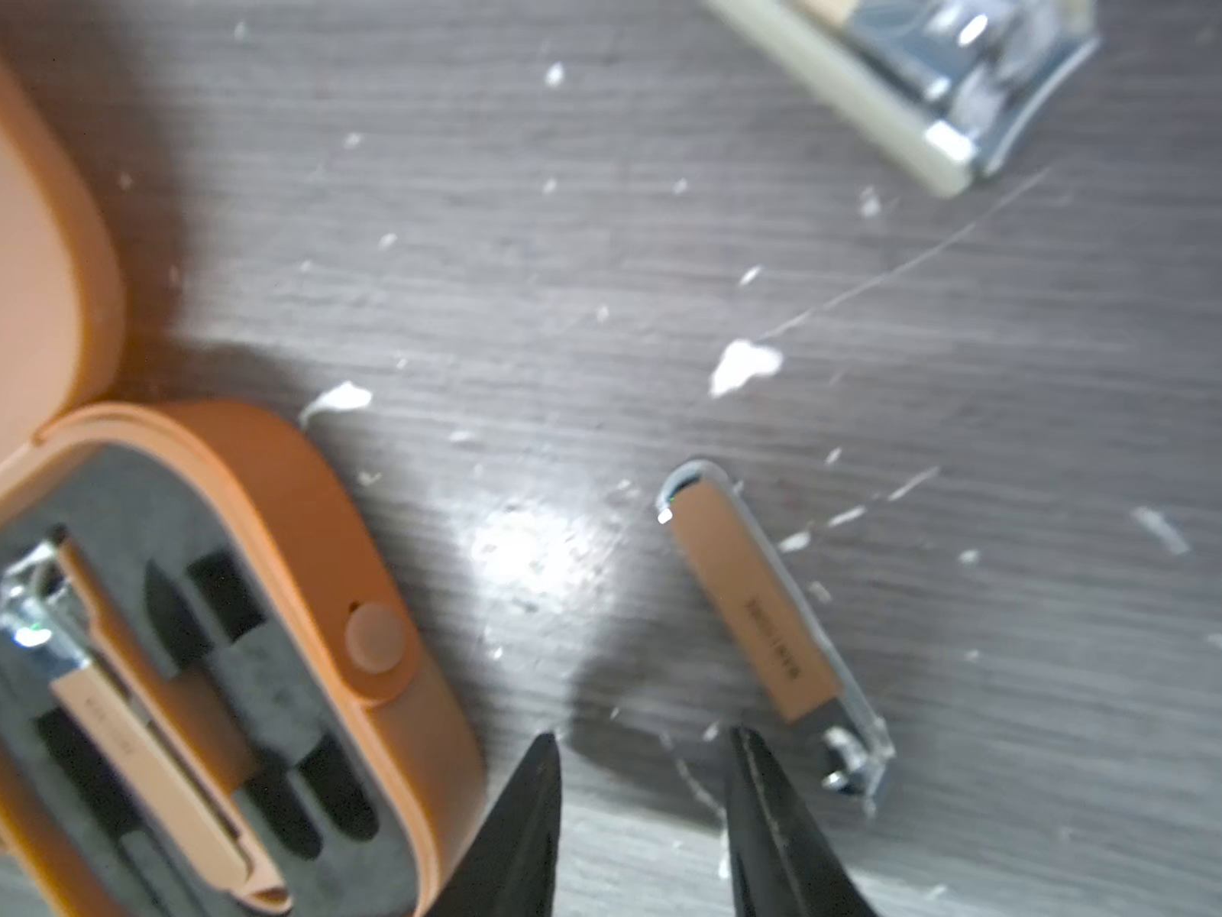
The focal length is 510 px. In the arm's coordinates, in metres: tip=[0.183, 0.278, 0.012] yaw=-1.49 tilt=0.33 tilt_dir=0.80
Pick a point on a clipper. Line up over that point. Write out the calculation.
Clipper: pixel (767, 620)
Spot straight below the gripper: (672, 740)
Error right in the image ~ 0.016 m
Error up in the image ~ 0.027 m
Image right, in the arm's axes = (cos(yaw), sin(yaw)) = (cos(-1.49), sin(-1.49)) = (0.081, -0.997)
Image up, in the arm's axes = (-sin(yaw), cos(yaw)) = (0.997, 0.081)
Move = error right * image right + error up * image up = 0.016 * (0.081, -0.997) + 0.027 * (0.997, 0.081) = (0.028, -0.014) m
New position = tip + move = (0.183, 0.278) + (0.028, -0.014) = (0.211, 0.264) m
Distance to move = sqrt(0.028**2 + (-0.014)**2) = 0.031 m
Lined up before the move (within 0.02 m)? 0.031 >= 0.02, so no
